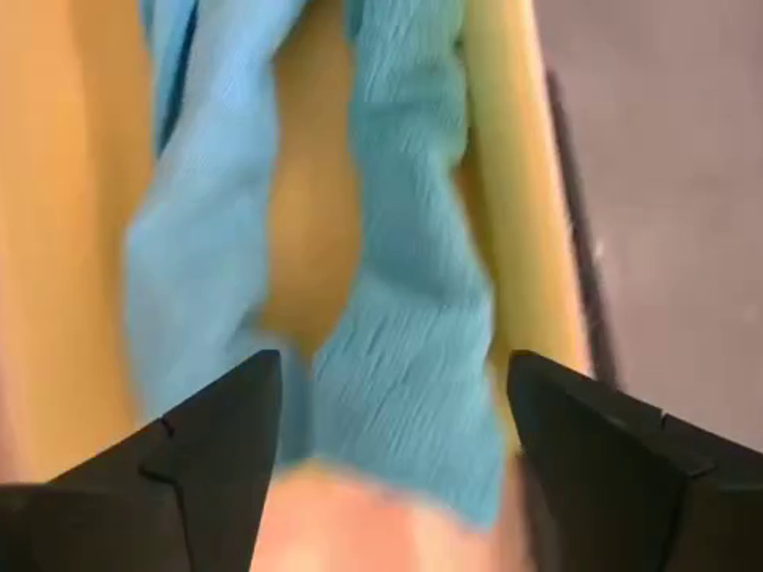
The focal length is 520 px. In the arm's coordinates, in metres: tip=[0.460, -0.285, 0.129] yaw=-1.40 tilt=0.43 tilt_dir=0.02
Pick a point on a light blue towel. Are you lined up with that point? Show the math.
Light blue towel: pixel (391, 415)
Spot straight below the gripper: (384, 354)
Offset right in the image ≈ 0.001 m
Offset up in the image ≈ -0.017 m
Image right, in the arm's axes = (cos(yaw), sin(yaw)) = (cos(-1.40), sin(-1.40)) = (0.170, -0.985)
Image up, in the arm's axes = (-sin(yaw), cos(yaw)) = (0.985, 0.170)
Move = offset right × image right + offset up × image up = 0.001 × (0.170, -0.985) + (-0.017) × (0.985, 0.170) = (-0.017, -0.004) m
Goal = tip + move = (0.460, -0.285) + (-0.017, -0.004) = (0.443, -0.289) m
Length of the move = √((-0.017)² + (-0.004)²) = 0.017 m
Lined up (within 0.02 m)? 0.017 < 0.02, so yes
